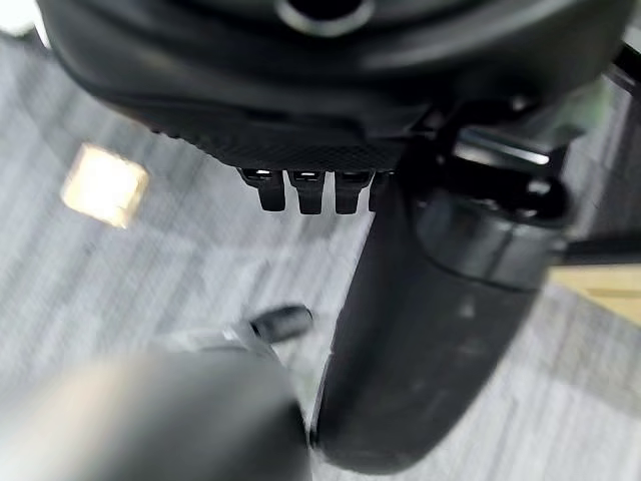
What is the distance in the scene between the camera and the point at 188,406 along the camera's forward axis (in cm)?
9.5

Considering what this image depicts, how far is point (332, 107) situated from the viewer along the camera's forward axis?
4.9cm

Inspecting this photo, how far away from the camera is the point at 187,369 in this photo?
10.6 centimetres

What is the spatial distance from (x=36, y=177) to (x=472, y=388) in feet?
2.529

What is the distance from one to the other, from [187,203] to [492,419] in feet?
2.735

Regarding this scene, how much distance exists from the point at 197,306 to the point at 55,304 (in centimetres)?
24.7

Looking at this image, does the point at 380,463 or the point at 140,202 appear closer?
the point at 380,463

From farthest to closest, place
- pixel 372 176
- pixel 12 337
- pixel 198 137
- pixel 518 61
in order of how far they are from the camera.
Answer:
1. pixel 12 337
2. pixel 372 176
3. pixel 198 137
4. pixel 518 61

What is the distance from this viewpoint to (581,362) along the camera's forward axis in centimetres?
77.7

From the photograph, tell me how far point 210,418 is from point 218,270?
1.776 feet

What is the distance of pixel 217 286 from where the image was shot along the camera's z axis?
0.599 metres

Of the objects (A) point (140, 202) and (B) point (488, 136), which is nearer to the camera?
(B) point (488, 136)

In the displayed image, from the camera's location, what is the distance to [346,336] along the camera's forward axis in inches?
2.92

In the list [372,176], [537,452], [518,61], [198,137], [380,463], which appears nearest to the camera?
[518,61]

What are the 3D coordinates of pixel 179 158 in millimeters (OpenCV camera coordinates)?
(-306, -179, 597)

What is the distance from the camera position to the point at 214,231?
60.3 centimetres

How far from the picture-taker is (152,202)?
58.5 cm

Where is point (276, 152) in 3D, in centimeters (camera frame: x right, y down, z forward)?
(-1.4, -2.3, 7.3)

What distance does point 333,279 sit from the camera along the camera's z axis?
642 mm

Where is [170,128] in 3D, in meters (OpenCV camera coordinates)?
(-0.033, -0.024, 0.060)

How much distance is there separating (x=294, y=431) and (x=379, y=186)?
95 mm

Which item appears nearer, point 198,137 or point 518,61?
point 518,61

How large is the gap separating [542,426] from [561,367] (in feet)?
0.499
